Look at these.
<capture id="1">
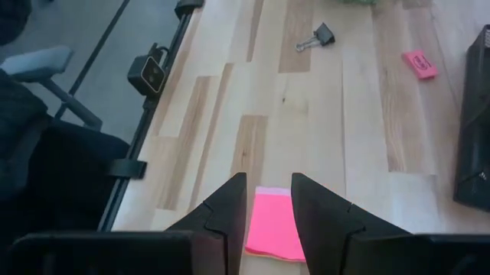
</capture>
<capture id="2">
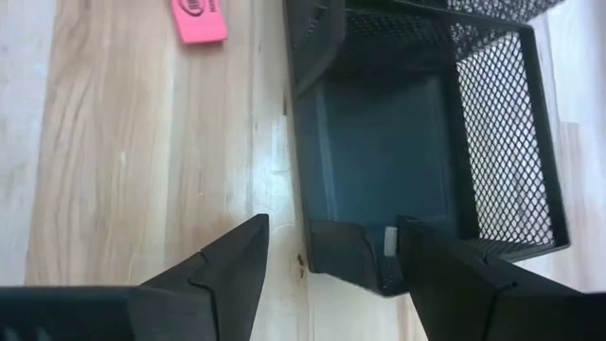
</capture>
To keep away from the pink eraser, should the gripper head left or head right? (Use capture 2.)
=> right
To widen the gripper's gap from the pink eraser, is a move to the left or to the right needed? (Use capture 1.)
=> left
